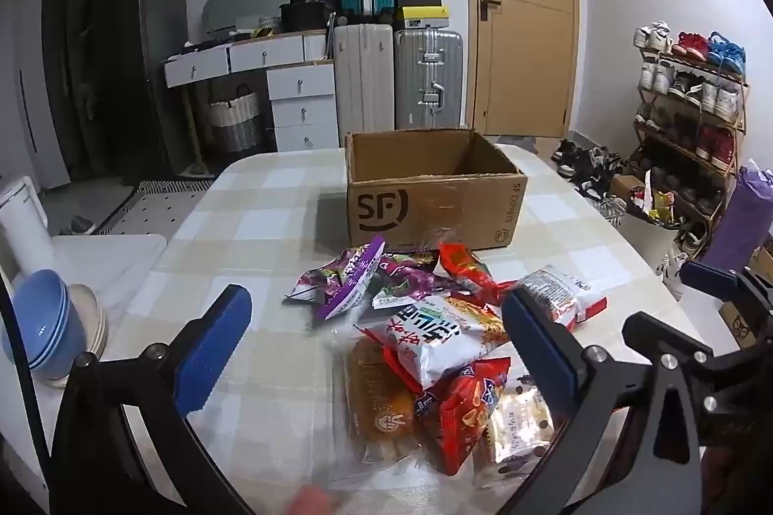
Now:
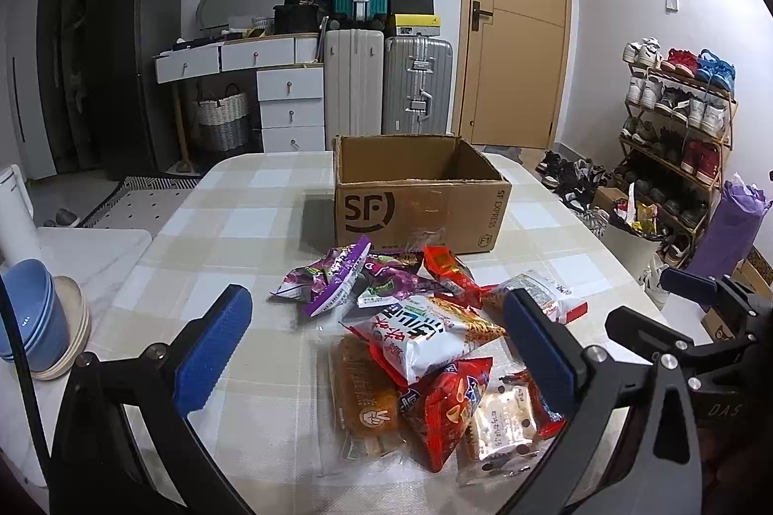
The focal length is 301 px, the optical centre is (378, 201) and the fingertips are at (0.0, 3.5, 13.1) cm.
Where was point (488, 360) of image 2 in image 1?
[506, 360]
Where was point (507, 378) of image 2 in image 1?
[525, 378]
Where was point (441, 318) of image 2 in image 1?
[457, 320]
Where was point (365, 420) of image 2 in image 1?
[380, 424]
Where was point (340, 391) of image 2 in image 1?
[355, 396]
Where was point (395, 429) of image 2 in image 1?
[411, 433]
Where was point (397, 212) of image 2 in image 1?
[411, 209]
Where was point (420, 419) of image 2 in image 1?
[435, 423]
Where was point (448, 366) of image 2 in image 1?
[464, 369]
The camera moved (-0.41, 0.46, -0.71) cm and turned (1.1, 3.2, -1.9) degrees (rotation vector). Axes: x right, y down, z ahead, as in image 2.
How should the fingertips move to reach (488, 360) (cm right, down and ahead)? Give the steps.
Match in image 1: (506, 360)
Lens distortion: too large to triangulate
Depth: about 21.2 cm
Right of the camera: about 9.1 cm
Down from the camera: about 13.3 cm
From the fingertips = (right, down, depth) - fingertips = (9.1, 13.3, 21.2) - (0.0, 3.5, 13.1) = (9.1, 9.8, 8.1) cm
Between the fingers? no
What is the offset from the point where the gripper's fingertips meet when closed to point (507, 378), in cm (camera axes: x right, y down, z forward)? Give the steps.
Match in image 1: (525, 378)
Lens distortion: too large to triangulate
Depth: about 20.9 cm
Right of the camera: about 11.1 cm
Down from the camera: about 15.4 cm
From the fingertips = (right, down, depth) - fingertips = (11.1, 15.4, 20.9) - (0.0, 3.5, 13.1) = (11.1, 11.9, 7.8) cm
Between the fingers? no
